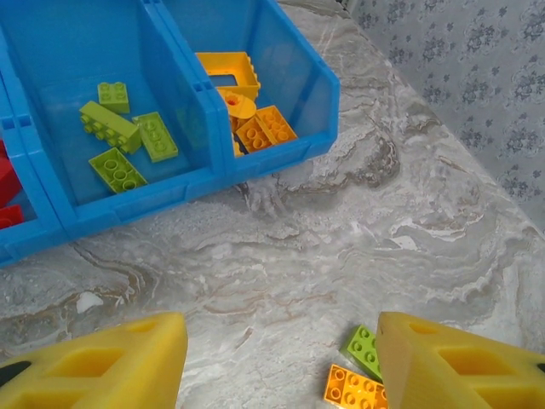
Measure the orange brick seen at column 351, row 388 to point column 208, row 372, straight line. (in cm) Approximately 13.2 cm.
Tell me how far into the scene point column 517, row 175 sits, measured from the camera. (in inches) Point column 517, row 175 sits about 22.7 in away.
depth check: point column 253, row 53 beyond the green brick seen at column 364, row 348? yes
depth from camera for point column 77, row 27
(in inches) The depth is 14.3 in.
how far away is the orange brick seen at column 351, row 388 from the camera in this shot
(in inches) 12.1 in or so.
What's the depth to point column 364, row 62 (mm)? Depth: 600 mm.
